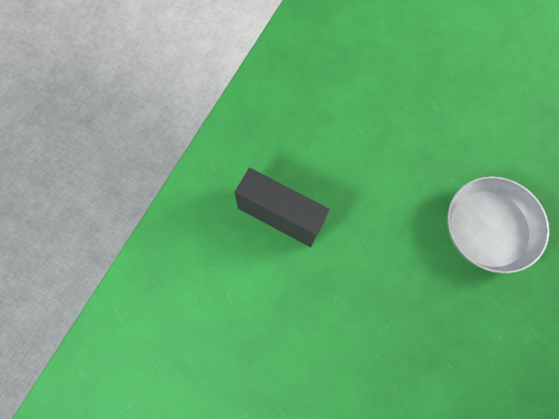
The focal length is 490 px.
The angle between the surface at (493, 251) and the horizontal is 0°.
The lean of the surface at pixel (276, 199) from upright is 90°.
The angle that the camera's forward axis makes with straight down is 17°.
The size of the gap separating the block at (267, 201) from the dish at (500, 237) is 5.8 in.
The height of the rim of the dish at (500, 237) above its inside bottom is 0.9 in.
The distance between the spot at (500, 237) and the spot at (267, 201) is 11.7 in.
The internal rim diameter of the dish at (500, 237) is 4.6 in.
